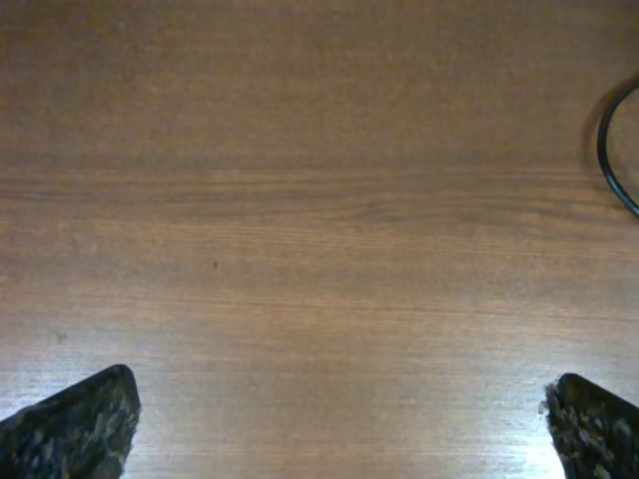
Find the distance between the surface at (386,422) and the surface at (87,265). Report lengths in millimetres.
Close to 241 mm.
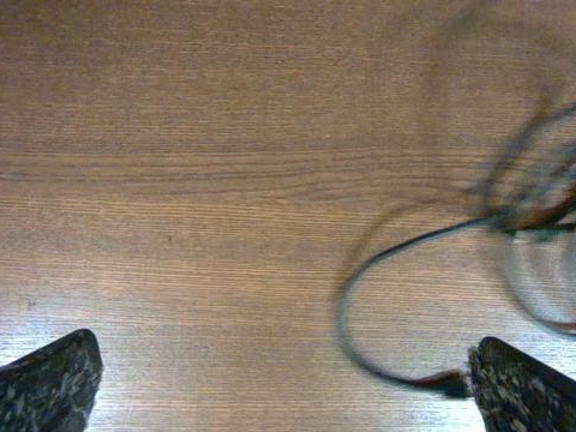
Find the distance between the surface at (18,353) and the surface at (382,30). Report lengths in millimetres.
Close to 383 mm.
